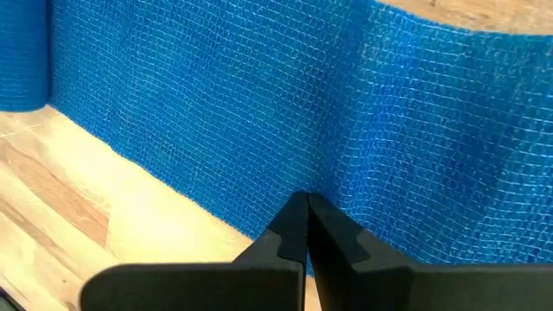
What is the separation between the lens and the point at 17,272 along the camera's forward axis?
24.1 centimetres

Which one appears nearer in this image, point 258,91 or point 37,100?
point 258,91

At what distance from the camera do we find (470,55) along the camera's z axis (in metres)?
0.081

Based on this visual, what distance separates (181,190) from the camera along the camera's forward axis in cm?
13.5

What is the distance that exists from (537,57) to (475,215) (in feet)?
0.156

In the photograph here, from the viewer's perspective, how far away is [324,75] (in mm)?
96

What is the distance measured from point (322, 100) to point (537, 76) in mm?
60

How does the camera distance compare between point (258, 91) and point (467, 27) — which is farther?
point (258, 91)

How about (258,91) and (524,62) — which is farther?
(258,91)

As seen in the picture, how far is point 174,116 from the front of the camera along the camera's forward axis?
0.126m

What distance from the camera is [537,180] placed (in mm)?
79

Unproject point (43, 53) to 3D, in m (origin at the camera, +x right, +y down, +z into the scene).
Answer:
(-0.128, -0.056, 0.149)

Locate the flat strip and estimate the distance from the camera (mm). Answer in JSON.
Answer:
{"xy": [258, 103], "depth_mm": 108}

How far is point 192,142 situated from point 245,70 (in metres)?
0.042

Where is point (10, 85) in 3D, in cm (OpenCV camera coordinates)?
(-14.2, -3.8, 14.6)

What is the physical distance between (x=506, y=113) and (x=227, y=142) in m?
0.096

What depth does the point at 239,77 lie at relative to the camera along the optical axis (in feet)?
0.354

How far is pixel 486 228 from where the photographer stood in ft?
0.284
